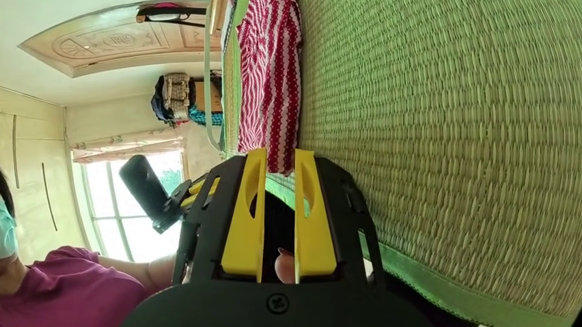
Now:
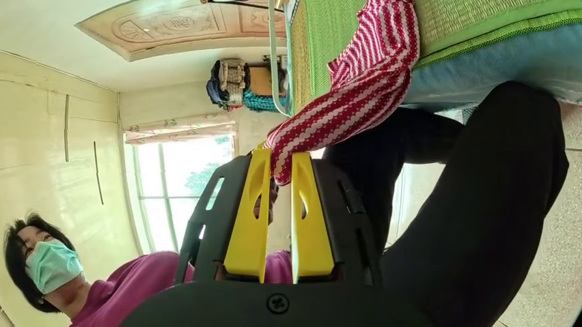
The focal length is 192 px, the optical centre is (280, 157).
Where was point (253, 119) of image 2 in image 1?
[201, 133]
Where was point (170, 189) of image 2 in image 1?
[121, 209]
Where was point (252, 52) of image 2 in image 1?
[196, 67]
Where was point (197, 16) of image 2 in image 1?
[136, 33]
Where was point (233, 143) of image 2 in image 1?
[182, 159]
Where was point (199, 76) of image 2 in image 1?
[144, 89]
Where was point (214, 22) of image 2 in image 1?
[154, 38]
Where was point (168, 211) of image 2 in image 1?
[122, 232]
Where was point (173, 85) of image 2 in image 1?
[118, 99]
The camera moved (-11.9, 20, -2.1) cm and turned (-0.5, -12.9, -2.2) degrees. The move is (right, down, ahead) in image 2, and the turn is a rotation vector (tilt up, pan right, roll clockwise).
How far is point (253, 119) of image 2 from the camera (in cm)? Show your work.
In image 1: (201, 133)
Lens distortion: small
Without the rotation = (201, 133) rotated by (0.5, 12.9, 2.2) degrees = (249, 131)
Shift in y = 131 - 119 = 12 px
Pixels from centre = 131 - 157 = -26 px
Depth = (focal length · move down - pixels from centre · move ahead) / shift = (192 · 20 - (-26) · (-2.1)) / 12 = (3840 - 54.6) / 12 = 3785.4 / 12 = 315.4 cm
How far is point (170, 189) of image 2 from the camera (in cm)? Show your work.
In image 1: (121, 209)
Lens distortion: too large to triangulate
Depth by eye ≈ 345.6 cm
